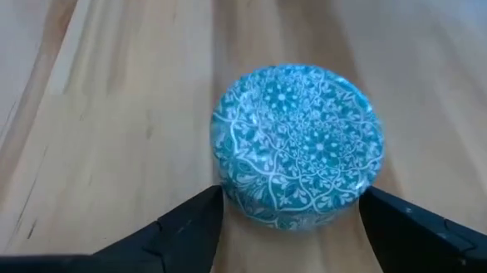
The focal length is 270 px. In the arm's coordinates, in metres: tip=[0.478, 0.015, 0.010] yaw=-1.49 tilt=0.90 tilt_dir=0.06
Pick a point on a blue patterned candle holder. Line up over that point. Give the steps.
Blue patterned candle holder: at (296, 142)
Spot straight below the gripper: (297, 197)
Gap right in the image: about -0.002 m
Gap up in the image: about 0.009 m
Image right, in the arm's axes = (cos(yaw), sin(yaw)) = (cos(-1.49), sin(-1.49)) = (0.081, -0.997)
Image up, in the arm's axes = (-sin(yaw), cos(yaw)) = (0.997, 0.081)
Move = gap right * image right + gap up * image up = -0.002 * (0.081, -0.997) + 0.009 * (0.997, 0.081) = (0.009, 0.003) m
Goal = tip + move = (0.478, 0.015) + (0.009, 0.003) = (0.487, 0.018) m
Length of the move = sqrt(0.009^2 + 0.003^2) = 0.009 m
Already lined up (within 0.02 m)? 0.009 < 0.02, so yes
